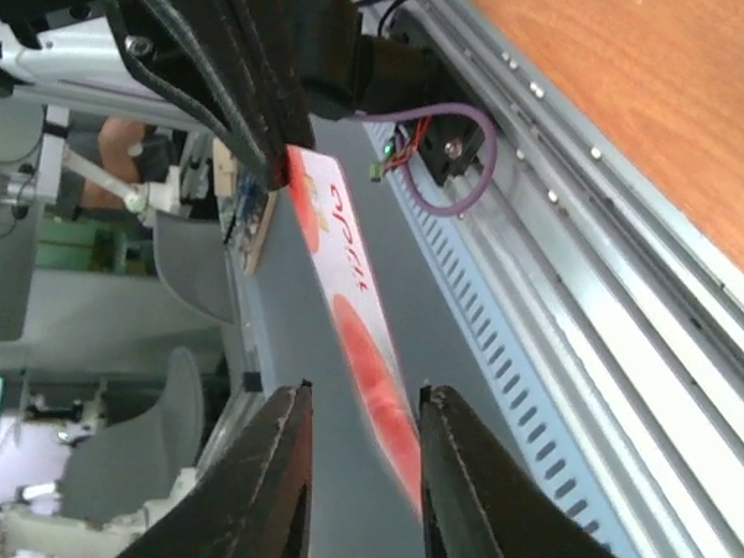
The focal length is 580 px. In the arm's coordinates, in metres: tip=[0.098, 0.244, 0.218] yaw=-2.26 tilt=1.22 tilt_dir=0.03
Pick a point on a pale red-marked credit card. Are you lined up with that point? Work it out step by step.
Pale red-marked credit card: at (318, 188)
Going straight down, the gripper lands: right of the image
Error right in the image ≈ -0.010 m
Error up in the image ≈ 0.041 m
Image right, in the arm's axes = (cos(yaw), sin(yaw)) = (cos(-2.26), sin(-2.26)) = (-0.636, -0.772)
Image up, in the arm's axes = (-sin(yaw), cos(yaw)) = (0.772, -0.636)
Move = error right × image right + error up × image up = -0.010 × (-0.636, -0.772) + 0.041 × (0.772, -0.636) = (0.038, -0.018) m
New position = tip + move = (0.098, 0.244) + (0.038, -0.018) = (0.136, 0.226) m
Length of the move = √(0.038² + (-0.018)²) = 0.042 m
Lined up (within 0.02 m)? 0.042 ≥ 0.02, so no
